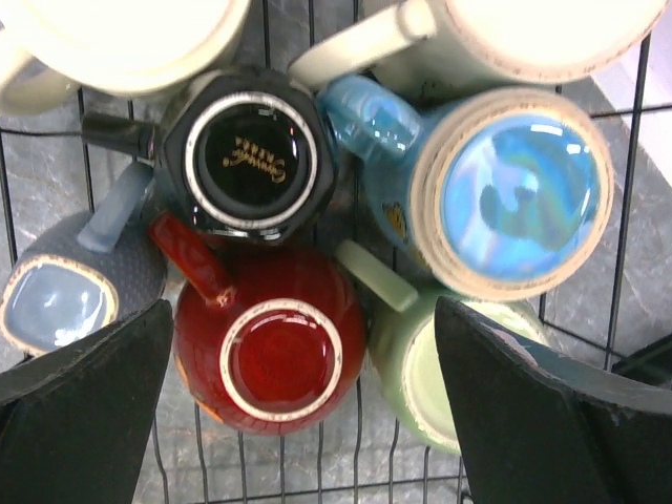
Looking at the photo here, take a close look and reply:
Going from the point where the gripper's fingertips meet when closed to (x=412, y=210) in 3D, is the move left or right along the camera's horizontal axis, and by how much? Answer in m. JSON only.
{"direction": "right", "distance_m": 0.041}

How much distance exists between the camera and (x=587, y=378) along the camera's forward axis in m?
0.085

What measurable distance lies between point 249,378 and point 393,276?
86 mm

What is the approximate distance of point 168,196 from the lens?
17.2 centimetres

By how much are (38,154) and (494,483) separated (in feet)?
0.951

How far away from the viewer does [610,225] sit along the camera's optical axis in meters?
0.350

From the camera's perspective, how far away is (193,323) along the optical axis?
8.28 inches

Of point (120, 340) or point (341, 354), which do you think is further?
point (341, 354)

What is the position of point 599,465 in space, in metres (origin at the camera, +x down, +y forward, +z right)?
(0.031, 0.068, 0.038)

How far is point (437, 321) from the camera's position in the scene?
0.149 metres

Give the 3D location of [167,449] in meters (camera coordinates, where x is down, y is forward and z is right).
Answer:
(0.140, 0.311, -0.119)

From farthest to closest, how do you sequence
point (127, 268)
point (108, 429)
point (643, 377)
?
point (643, 377) → point (127, 268) → point (108, 429)

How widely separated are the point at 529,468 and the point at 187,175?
0.424 ft

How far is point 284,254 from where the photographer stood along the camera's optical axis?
232 millimetres

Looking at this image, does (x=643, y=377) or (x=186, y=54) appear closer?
(x=186, y=54)

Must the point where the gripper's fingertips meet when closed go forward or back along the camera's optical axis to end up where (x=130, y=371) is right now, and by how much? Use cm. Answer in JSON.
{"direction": "back", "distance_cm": 3.9}

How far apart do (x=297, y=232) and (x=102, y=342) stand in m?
0.090

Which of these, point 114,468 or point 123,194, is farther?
point 123,194

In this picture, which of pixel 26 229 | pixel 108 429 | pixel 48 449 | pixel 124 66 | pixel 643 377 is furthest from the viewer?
pixel 643 377

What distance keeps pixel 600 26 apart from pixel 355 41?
90 millimetres

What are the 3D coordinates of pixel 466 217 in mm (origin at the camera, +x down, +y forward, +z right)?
(-13, 177, 50)

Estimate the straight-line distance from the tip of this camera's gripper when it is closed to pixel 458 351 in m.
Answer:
0.050

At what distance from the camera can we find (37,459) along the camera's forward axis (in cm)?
7.1

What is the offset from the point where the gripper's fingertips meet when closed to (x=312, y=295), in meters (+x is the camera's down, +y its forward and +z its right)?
(0.001, 0.064, 0.000)

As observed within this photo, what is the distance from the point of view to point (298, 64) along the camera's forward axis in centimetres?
19.4

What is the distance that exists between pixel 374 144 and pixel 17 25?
0.480 ft

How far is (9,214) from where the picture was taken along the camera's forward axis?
0.869 ft
